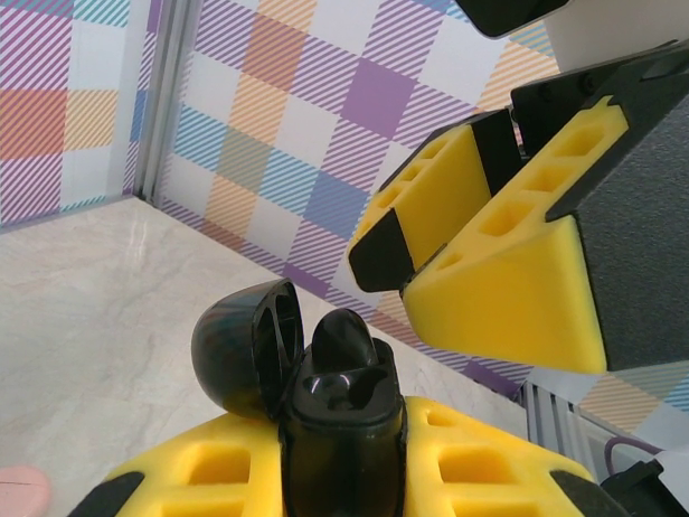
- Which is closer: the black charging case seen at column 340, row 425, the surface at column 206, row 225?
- the black charging case seen at column 340, row 425
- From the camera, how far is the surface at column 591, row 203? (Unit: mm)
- 76 mm
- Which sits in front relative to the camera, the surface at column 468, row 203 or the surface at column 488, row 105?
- the surface at column 468, row 203
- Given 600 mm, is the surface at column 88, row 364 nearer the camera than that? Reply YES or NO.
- YES
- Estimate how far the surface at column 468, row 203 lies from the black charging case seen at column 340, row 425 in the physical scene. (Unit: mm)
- 101 mm
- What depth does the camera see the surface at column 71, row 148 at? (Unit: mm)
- 625 mm
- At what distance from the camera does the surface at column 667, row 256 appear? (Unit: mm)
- 82 mm
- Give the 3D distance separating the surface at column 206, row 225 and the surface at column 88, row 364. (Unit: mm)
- 411 mm
